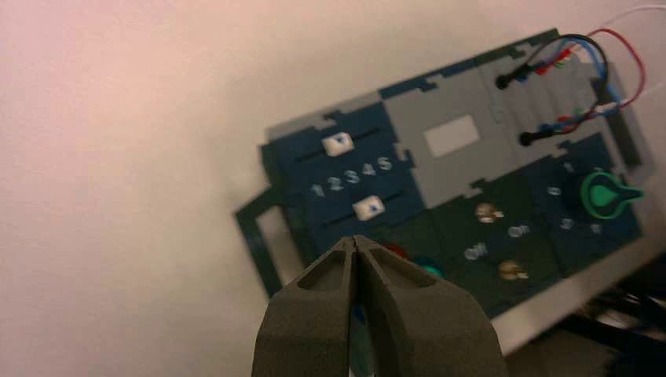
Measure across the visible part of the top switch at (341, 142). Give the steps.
True span ≈ 2.1 cm
Edge pixels: (325, 149), (351, 139)
Span in pixels = sqrt((351 - 325)^2 + (149 - 139)^2) = 28 px
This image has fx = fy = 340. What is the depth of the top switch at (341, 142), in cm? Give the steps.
Distance = focal length * true span / span in pixels = 340 * 2.1 / 28 = 25.5 cm
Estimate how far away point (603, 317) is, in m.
0.580
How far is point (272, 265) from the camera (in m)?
0.258
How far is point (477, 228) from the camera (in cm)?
29.3
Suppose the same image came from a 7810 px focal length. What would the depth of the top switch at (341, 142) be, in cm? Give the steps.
Distance = focal length * true span / span in pixels = 7810 * 2.1 / 28 = 585.8 cm
